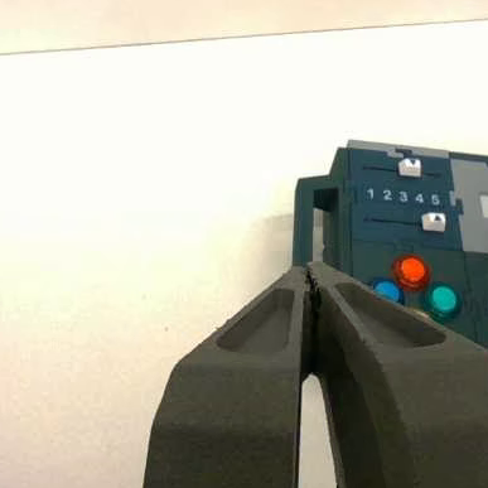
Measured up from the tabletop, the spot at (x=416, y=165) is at 0.094 m.
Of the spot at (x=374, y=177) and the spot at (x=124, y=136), the spot at (x=374, y=177) is higher.
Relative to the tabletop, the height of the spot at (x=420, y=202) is 0.086 m.
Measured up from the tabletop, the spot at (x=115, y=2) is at 0.065 m.
